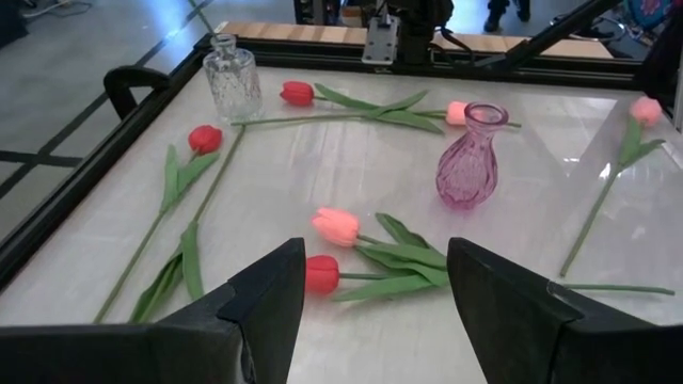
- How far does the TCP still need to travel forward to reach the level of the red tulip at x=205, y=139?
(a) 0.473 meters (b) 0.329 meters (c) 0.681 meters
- b
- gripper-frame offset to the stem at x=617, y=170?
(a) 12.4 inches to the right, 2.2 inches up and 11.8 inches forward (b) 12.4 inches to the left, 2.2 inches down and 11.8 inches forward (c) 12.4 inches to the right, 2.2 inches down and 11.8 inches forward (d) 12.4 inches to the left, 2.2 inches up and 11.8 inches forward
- c
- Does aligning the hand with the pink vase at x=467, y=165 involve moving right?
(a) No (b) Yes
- b
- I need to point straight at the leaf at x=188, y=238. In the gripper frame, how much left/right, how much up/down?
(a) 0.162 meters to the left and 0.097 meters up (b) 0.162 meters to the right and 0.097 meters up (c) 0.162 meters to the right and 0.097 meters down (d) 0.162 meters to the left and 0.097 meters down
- d
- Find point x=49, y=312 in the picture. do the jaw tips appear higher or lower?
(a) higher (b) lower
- a
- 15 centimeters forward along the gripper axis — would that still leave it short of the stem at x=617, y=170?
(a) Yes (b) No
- a
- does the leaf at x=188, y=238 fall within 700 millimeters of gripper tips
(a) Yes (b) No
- a
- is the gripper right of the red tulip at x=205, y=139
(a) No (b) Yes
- b
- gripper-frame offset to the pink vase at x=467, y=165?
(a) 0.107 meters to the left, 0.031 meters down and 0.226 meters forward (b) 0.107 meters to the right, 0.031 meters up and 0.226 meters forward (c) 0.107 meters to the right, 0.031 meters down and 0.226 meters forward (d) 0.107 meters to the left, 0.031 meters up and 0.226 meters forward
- c
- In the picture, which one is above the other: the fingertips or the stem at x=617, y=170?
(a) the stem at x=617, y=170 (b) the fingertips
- a
